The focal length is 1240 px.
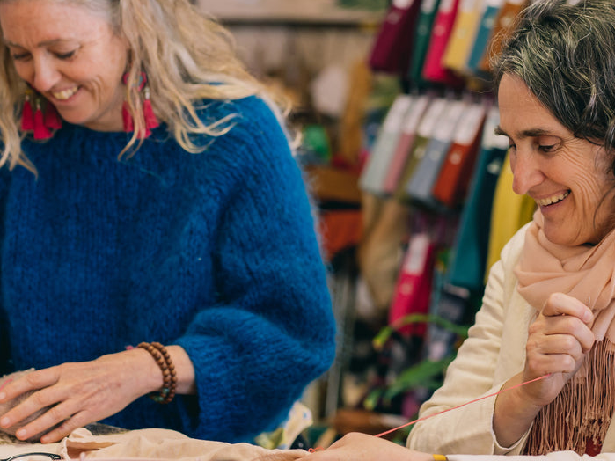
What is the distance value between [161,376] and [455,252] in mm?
1804

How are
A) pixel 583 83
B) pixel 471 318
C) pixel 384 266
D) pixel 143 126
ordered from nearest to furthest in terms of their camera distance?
pixel 583 83 < pixel 143 126 < pixel 471 318 < pixel 384 266

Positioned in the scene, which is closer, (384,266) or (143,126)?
(143,126)

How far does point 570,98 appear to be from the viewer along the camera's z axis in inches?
67.4

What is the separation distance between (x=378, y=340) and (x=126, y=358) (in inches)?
76.4

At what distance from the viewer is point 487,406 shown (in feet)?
6.01

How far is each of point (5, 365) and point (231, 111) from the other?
0.65m

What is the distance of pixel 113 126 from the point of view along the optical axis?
7.74 feet

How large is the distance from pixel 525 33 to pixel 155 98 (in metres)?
0.79

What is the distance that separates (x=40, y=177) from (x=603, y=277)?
115 cm

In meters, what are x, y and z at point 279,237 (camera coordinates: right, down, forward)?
(-0.05, 0.01, 2.24)

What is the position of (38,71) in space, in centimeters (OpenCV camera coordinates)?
(-48, -28, 223)

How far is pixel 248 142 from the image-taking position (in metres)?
2.29

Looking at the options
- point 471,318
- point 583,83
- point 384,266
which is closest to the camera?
point 583,83

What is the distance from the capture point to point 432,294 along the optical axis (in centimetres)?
434

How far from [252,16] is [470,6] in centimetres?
293

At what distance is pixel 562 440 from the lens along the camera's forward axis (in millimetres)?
1782

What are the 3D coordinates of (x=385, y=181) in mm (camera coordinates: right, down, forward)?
(270, -168, 4273)

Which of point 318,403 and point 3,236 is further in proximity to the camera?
point 318,403

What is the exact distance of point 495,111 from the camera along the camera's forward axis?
3.81 metres

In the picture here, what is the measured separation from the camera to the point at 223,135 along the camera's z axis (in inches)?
90.2

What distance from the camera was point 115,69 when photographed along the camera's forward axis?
2287 millimetres

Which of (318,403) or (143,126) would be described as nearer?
(143,126)
